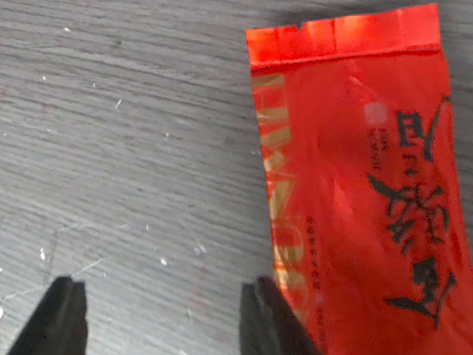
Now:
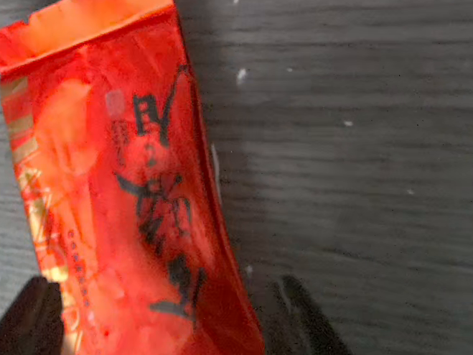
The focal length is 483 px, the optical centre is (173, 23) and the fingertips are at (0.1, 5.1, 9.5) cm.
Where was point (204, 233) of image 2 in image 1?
[452, 244]
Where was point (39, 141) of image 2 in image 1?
[292, 132]
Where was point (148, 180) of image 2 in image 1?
[404, 187]
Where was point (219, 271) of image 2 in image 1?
[461, 282]
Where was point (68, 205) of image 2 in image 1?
[313, 192]
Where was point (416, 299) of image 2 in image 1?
out of view
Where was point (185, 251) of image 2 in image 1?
[436, 256]
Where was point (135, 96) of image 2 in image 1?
[399, 112]
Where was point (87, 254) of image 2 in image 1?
[326, 240]
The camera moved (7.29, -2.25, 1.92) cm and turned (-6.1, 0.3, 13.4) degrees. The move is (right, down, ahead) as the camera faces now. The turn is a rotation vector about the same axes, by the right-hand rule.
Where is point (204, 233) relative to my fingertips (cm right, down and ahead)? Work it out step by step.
Same point in image 1: (452, 244)
Lens distortion: small
Corrected for the turn = (452, 244) rotated by (6.1, -0.3, -13.4) degrees = (475, 118)
Shift in x = 475 - 204 = 271 px
Pixels from centre = 475 - 173 = 302 px
Depth = (focal length * move right - pixels from centre * move ahead) / shift = (483 * 7.29 - 302 * 1.92) / 271 = (3521.07 - 579.84) / 271 = 2941.23 / 271 = 10.9 cm
Right of the camera ≈ 0.7 cm
Down from the camera ≈ 4.4 cm
From the fingertips = (right, down, depth) - fingertips = (0.7, 4.4, 10.9) - (0.1, 5.1, 9.5) = (0.6, -0.7, 1.4) cm
Between the fingers? maybe
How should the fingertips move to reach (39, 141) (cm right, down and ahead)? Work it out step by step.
Same point in image 1: (292, 132)
Lens distortion: small
Corrected for the turn = (292, 132) rotated by (6.1, -0.3, -13.4) degrees = (303, 50)
Shift in x = 303 - 39 = 264 px
Pixels from centre = 303 - 173 = 130 px
Depth = (focal length * move right - pixels from centre * move ahead) / shift = (483 * 7.29 - 130 * 1.92) / 264 = (3521.07 - 249.6) / 264 = 3271.47 / 264 = 12.4 cm
Right of the camera ≈ -3.4 cm
Down from the camera ≈ 2.8 cm
From the fingertips = (right, down, depth) - fingertips = (-3.4, 2.8, 12.4) - (0.1, 5.1, 9.5) = (-3.5, -2.3, 2.9) cm
Between the fingers? no
